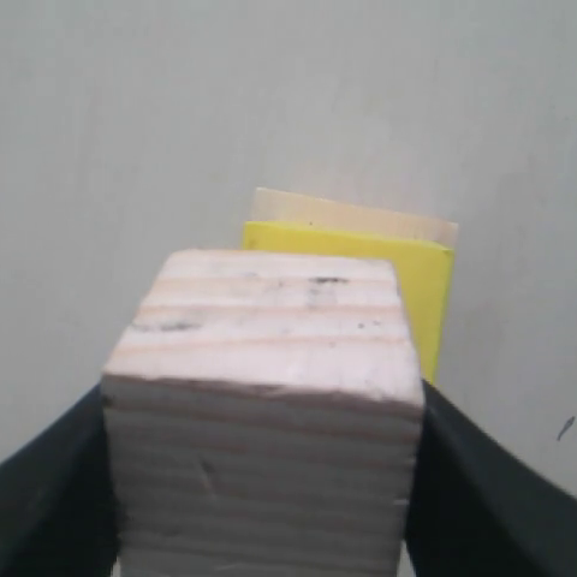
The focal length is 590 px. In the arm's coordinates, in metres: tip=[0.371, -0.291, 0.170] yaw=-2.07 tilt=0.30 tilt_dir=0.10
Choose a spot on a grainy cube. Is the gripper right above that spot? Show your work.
Grainy cube: pixel (267, 410)
Where the gripper would land: (272, 419)
Error right in the image ≈ 0.005 m
Error up in the image ≈ 0.015 m
Image right, in the arm's axes = (cos(yaw), sin(yaw)) = (cos(-2.07), sin(-2.07)) = (-0.479, -0.878)
Image up, in the arm's axes = (-sin(yaw), cos(yaw)) = (0.878, -0.479)
Move = error right × image right + error up × image up = 0.005 × (-0.479, -0.878) + 0.015 × (0.878, -0.479) = (0.011, -0.012) m
New position = tip + move = (0.371, -0.291) + (0.011, -0.012) = (0.382, -0.303) m
Length of the move = √(0.011² + (-0.012)²) = 0.016 m
Lined up (within 0.02 m)? 0.016 < 0.02, so yes
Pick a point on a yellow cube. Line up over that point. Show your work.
Yellow cube: pixel (417, 283)
Where the gripper would land: (272, 419)
Error right in the image ≈ 0.032 m
Error up in the image ≈ 0.021 m
Image right, in the arm's axes = (cos(yaw), sin(yaw)) = (cos(-2.07), sin(-2.07)) = (-0.479, -0.878)
Image up, in the arm's axes = (-sin(yaw), cos(yaw)) = (0.878, -0.479)
Move = error right × image right + error up × image up = 0.032 × (-0.479, -0.878) + 0.021 × (0.878, -0.479) = (0.003, -0.038) m
New position = tip + move = (0.371, -0.291) + (0.003, -0.038) = (0.374, -0.329) m
Length of the move = √(0.003² + (-0.038)²) = 0.038 m
Lined up to begin with (within 0.02 m)? 0.038 ≥ 0.02, so no
